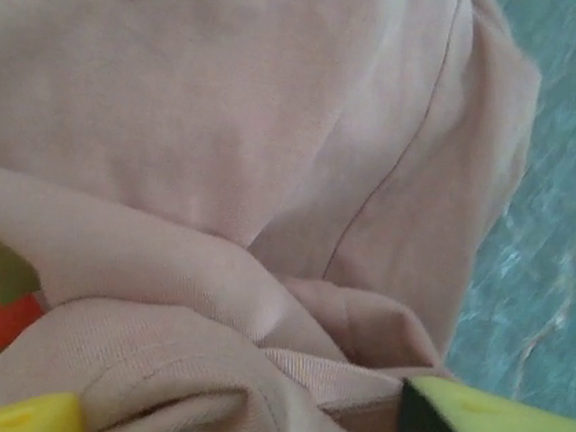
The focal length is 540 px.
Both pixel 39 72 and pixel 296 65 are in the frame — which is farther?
pixel 296 65

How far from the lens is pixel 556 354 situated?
0.880 feet

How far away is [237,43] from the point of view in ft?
0.441

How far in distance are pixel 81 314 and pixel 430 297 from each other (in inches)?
5.09

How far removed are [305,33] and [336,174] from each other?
4.8 centimetres

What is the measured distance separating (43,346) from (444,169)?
145 millimetres

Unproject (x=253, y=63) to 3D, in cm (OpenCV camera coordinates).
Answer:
(-0.9, -3.9, 13.7)

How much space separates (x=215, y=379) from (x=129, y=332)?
20 millimetres

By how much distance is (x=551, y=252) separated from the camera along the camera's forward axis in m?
0.265

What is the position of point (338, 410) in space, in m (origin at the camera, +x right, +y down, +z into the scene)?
(0.012, 0.048, 0.135)

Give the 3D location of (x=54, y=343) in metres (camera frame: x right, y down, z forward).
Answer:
(-0.044, 0.024, 0.099)

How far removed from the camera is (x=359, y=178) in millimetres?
178

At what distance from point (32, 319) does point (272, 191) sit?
0.067 meters

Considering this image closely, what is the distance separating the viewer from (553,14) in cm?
26.2

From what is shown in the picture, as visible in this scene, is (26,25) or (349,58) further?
(349,58)

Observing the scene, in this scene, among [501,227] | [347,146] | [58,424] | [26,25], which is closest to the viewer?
[58,424]

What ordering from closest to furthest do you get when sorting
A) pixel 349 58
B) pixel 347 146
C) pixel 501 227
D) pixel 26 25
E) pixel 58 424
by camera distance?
1. pixel 58 424
2. pixel 26 25
3. pixel 349 58
4. pixel 347 146
5. pixel 501 227

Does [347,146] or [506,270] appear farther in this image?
[506,270]

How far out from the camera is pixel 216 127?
13.7cm

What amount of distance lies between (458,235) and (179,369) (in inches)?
5.18

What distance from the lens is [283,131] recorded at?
0.142 m

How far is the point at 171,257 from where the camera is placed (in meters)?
0.117

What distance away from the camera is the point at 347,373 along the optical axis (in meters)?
0.134
